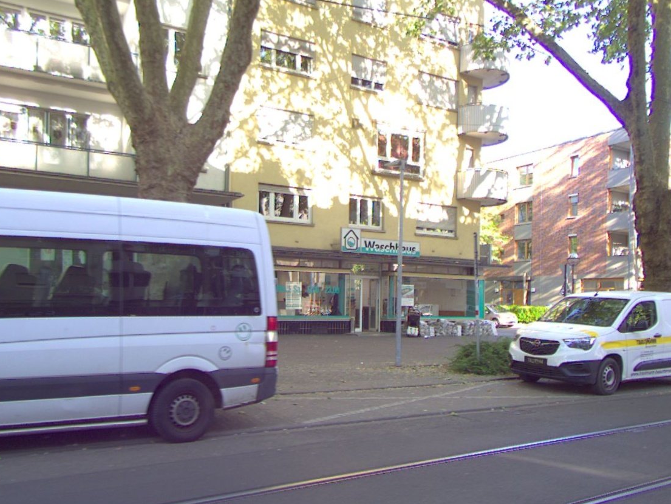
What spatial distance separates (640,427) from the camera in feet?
24.6

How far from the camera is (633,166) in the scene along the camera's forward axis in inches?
647

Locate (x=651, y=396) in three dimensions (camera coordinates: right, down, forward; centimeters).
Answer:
(513, 228, 1017)

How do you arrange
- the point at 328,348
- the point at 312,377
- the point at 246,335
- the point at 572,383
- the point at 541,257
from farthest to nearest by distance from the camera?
the point at 541,257
the point at 328,348
the point at 572,383
the point at 312,377
the point at 246,335

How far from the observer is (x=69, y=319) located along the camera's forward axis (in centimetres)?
578

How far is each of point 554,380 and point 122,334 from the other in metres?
8.64

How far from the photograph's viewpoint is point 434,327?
25.2 metres

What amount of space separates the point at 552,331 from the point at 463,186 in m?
16.9

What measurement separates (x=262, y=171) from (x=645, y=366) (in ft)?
47.6

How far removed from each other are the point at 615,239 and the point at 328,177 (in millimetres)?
31336

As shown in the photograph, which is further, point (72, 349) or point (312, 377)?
point (312, 377)

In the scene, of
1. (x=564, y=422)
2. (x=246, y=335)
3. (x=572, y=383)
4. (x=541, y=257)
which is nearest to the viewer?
(x=246, y=335)

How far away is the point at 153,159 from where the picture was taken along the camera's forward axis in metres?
9.52

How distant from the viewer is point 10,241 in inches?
222

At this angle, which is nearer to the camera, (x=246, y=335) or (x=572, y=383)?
(x=246, y=335)

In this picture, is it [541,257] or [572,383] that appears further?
[541,257]

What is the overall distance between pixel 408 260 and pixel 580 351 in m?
17.4

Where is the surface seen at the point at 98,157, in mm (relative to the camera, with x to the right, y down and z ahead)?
(-7452, -2851, 18406)

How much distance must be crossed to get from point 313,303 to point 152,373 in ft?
56.3

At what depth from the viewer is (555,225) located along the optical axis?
49.6 metres

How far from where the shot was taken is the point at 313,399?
29.0ft

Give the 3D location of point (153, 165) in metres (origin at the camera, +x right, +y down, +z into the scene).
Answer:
(-2.93, -1.35, 9.50)

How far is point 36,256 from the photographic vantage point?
5.72 m
